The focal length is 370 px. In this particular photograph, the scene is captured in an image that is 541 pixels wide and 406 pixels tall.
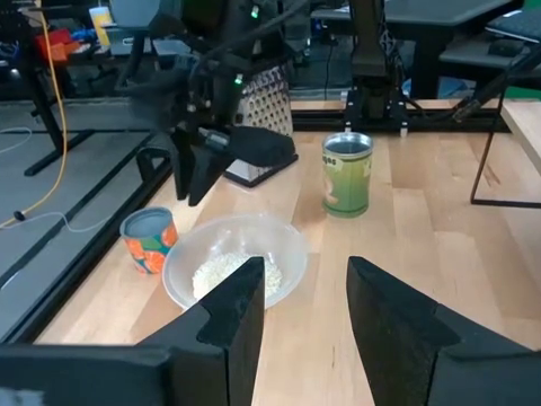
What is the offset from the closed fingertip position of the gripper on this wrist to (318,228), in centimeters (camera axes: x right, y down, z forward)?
(5.5, 1.5, 39.0)

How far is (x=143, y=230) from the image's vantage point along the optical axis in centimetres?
44.7

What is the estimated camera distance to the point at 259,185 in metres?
0.607

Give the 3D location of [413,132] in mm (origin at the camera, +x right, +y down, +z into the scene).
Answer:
(277, -137, 708)

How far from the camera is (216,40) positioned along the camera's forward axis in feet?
1.070

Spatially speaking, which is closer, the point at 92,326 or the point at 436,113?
the point at 92,326

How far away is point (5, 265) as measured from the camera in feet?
6.050

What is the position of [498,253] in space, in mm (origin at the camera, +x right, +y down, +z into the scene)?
(271, 60, 429)

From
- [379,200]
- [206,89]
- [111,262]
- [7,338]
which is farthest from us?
[379,200]

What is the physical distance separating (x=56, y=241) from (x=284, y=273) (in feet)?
6.420

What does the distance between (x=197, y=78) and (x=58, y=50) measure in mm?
2256

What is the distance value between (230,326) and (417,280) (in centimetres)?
38.9

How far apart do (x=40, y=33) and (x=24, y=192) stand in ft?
3.425

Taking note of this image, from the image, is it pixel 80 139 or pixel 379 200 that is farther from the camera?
pixel 80 139

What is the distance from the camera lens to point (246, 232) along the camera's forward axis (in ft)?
1.505

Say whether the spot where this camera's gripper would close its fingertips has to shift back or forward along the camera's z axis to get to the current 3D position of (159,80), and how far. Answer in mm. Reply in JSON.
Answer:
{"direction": "forward", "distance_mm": 195}

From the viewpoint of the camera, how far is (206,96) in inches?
13.02

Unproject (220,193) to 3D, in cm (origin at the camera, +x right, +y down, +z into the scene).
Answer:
(-8.2, -1.5, 59.8)

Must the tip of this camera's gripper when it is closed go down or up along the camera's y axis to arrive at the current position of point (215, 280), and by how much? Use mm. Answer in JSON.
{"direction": "down", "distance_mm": 69}

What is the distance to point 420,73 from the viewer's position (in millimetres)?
954

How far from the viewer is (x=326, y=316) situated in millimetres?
380

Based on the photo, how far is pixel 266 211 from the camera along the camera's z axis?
0.544m

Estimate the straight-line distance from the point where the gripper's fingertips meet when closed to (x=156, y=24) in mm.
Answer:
255

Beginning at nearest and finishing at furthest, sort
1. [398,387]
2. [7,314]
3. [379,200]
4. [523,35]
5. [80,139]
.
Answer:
[398,387], [379,200], [523,35], [7,314], [80,139]

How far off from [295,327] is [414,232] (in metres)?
0.210

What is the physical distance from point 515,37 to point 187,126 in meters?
0.862

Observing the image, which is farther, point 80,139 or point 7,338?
point 80,139
